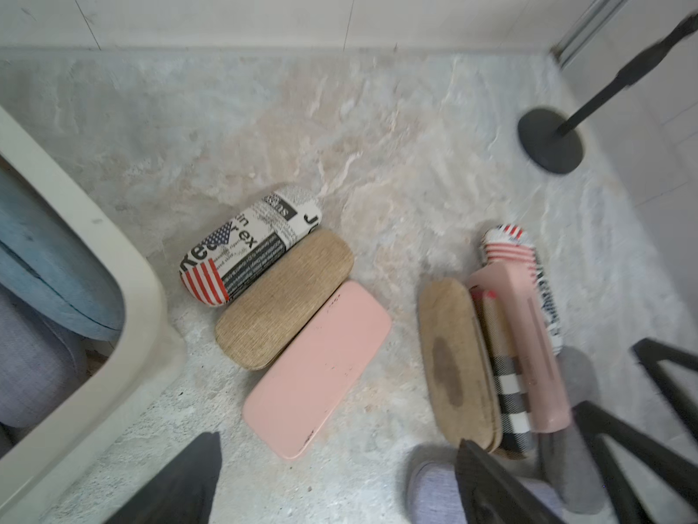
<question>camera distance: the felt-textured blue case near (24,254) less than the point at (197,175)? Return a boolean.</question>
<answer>True</answer>
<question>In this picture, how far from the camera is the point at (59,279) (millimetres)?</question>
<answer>156 millimetres.</answer>
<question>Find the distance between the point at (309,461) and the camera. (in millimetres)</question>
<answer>269 millimetres.</answer>
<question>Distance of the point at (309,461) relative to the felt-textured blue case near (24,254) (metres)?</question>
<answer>0.256 metres.</answer>
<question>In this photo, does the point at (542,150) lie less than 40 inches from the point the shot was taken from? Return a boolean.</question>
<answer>True</answer>
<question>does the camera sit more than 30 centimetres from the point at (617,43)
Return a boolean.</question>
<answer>True</answer>
